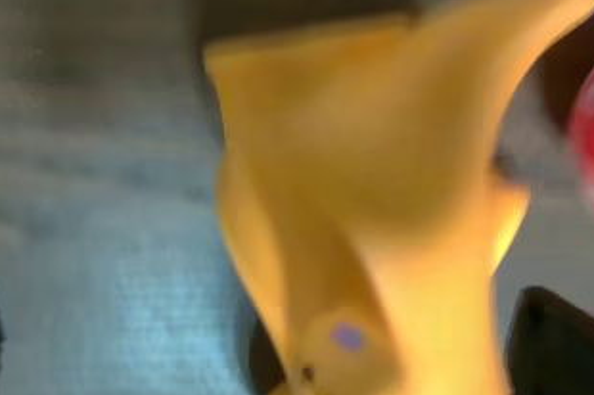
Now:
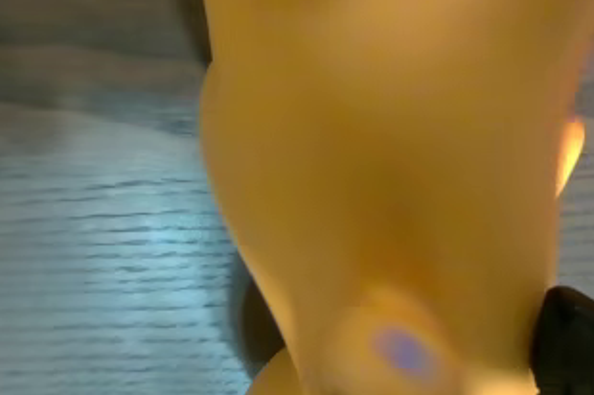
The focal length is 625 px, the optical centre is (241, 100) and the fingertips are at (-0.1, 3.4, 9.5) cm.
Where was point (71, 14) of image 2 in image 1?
[119, 109]
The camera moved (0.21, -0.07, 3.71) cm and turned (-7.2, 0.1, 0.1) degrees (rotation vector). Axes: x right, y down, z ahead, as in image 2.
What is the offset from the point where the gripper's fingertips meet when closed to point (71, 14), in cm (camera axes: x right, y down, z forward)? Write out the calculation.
In image 1: (119, 109)
Lens distortion: small
Corrected for the turn = (119, 109) rotated by (7.2, -0.1, -0.1) degrees = (117, 30)
Parallax in x = 117 − 71 = 46 px
Pixels from centre = 117 − 241 = -124 px
Depth = (focal length × move right − pixels from centre × move ahead) ÷ parallax = (625 × 0.21 − (-124) × 3.71) ÷ 46 = (131.25 − (-460.04)) ÷ 46 = 591.29 ÷ 46 = 12.9 cm
Right of the camera = (x − centre x) × depth ÷ focal length = (71 − 241) × 12.9 ÷ 625 = -3.5 cm
Down from the camera = (y − centre y) × depth ÷ focal length = (14 − 100) × 12.9 ÷ 625 = -1.8 cm
Offset = (right, down, depth) − fingertips = (-3.5, -1.8, 12.9) − (-0.1, 3.4, 9.5) = (-3.4, -5.2, 3.4) cm
Is that point where the fingertips would close? no
